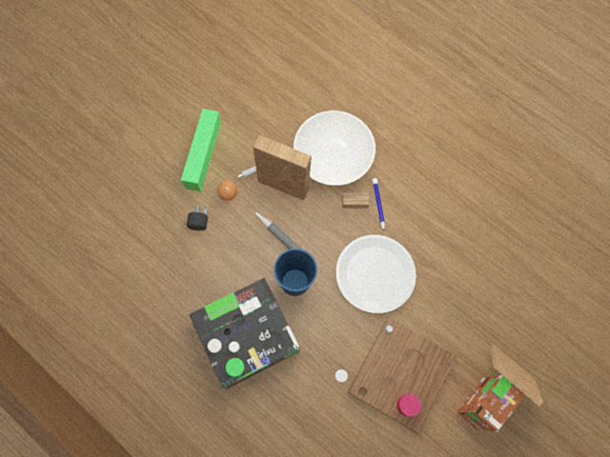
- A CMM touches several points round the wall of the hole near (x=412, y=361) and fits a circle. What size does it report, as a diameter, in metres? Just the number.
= 0.044
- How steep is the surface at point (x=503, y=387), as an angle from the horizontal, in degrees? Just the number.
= 1
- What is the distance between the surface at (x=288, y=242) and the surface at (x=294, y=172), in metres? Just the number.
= 0.142
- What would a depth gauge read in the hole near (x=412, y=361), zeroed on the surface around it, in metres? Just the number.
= 0.005
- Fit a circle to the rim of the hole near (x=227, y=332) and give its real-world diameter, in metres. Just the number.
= 0.013
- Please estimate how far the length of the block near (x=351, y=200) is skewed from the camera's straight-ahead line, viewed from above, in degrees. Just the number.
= 86
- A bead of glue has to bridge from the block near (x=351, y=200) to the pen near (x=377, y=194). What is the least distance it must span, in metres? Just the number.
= 0.014
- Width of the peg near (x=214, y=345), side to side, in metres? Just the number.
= 0.022
